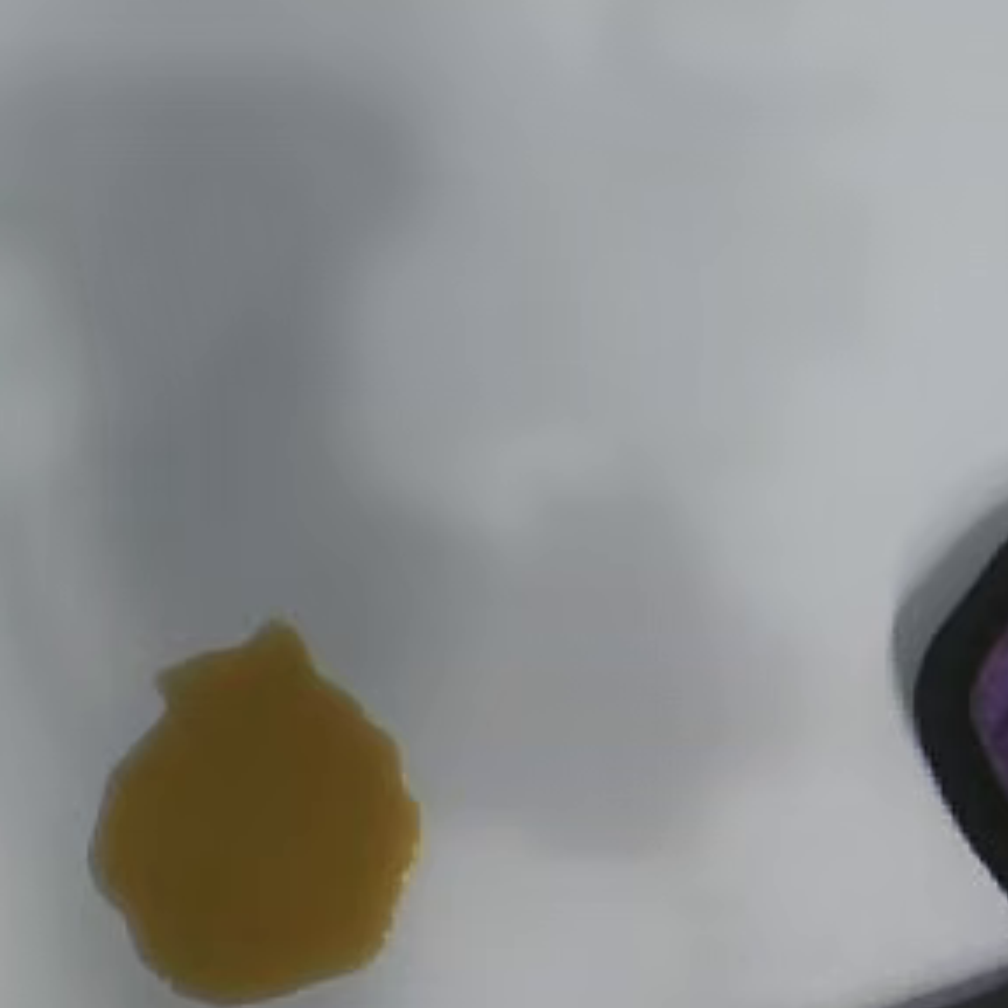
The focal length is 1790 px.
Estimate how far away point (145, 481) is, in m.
0.34
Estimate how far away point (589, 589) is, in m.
0.31
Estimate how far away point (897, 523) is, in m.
0.29
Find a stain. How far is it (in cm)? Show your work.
Position in the image: (264, 820)
Edge pixels: (176, 670), (329, 977)
Apparent size = √((329 - 176)² + (977 - 670)²) = 343 px
True size ≈ 6.4 cm
Distance from the camera = focal length · true size / apparent size = 1790 · 6.4 / 343 = 33.4 cm
